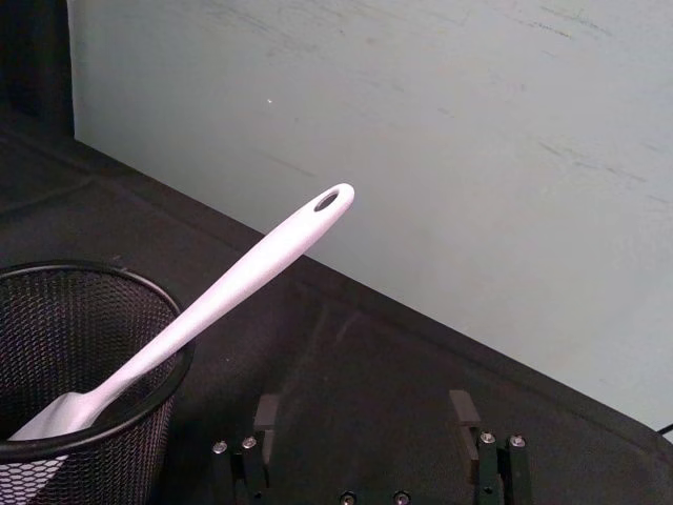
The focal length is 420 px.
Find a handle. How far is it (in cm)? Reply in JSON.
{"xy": [277, 251], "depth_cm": 14.2}
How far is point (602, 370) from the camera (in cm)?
68.1
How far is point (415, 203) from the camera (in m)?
0.67
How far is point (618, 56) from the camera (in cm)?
49.8
